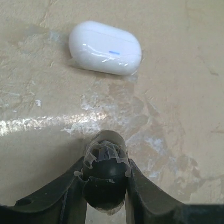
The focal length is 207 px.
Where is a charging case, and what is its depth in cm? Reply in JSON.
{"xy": [105, 48], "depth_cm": 16.5}
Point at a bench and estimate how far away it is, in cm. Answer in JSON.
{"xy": [9, 105], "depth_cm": 14.7}
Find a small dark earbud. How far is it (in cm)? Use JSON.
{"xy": [104, 179], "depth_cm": 10.2}
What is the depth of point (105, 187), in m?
0.102
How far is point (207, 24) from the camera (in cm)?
28.2
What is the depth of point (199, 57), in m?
0.264
